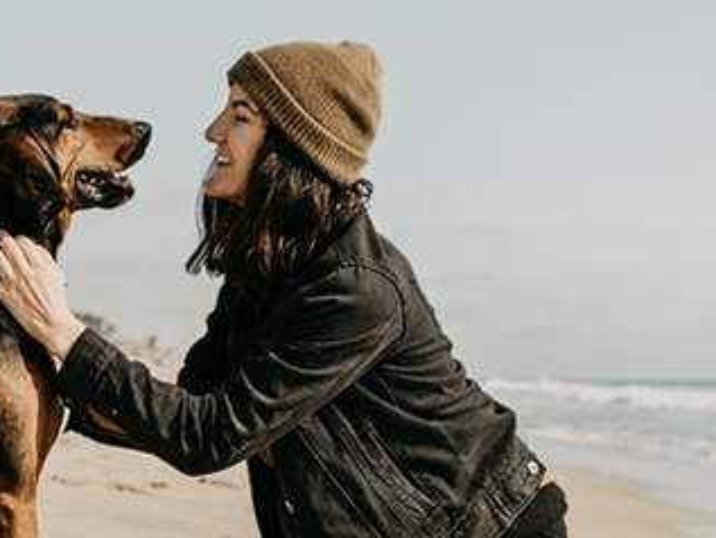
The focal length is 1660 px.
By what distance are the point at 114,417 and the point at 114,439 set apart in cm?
28

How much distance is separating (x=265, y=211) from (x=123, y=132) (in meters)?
0.44

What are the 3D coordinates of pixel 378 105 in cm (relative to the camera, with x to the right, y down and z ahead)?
(5, -40, 403)

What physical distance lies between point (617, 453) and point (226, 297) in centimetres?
1586

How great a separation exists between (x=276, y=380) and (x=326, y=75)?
0.73 m

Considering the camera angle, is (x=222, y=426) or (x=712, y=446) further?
(x=712, y=446)

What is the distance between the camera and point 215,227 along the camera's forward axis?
4.19 metres

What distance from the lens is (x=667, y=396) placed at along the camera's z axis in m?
49.4

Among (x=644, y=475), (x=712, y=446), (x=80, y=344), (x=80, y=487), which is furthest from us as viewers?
(x=712, y=446)

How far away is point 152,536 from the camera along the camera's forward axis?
7859mm

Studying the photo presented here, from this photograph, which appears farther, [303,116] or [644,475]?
[644,475]

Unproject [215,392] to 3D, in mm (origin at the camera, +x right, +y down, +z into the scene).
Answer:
(-333, 288, 3896)

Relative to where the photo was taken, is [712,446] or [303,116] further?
[712,446]

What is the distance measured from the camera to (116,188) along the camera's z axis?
13.5 ft

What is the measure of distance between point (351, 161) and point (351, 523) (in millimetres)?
867

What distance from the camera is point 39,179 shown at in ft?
13.0

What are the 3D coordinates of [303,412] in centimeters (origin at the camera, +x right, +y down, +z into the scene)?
(-13, 33, 388)

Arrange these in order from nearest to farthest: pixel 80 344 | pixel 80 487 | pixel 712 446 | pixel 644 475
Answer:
pixel 80 344 < pixel 80 487 < pixel 644 475 < pixel 712 446

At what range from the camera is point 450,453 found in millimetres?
4105

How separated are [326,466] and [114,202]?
84 centimetres

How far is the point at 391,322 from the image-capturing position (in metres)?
3.95

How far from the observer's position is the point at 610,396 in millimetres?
49942

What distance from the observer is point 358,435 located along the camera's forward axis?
4.03 m
